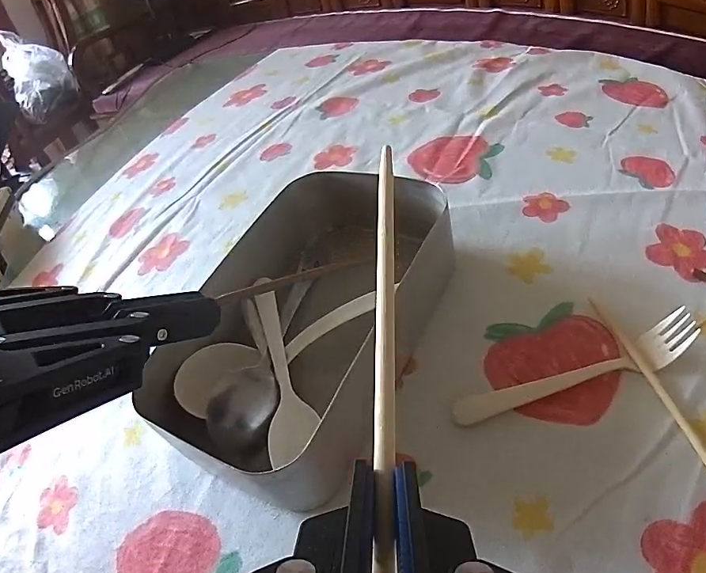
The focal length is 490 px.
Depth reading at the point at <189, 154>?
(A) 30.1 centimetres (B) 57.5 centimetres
(B) 57.5 centimetres
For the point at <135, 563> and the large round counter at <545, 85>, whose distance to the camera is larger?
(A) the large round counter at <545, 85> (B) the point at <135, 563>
(A) the large round counter at <545, 85>
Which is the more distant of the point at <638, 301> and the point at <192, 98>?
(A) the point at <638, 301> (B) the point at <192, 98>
(B) the point at <192, 98>
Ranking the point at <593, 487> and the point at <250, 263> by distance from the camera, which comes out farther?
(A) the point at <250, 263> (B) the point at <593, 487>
(A) the point at <250, 263>
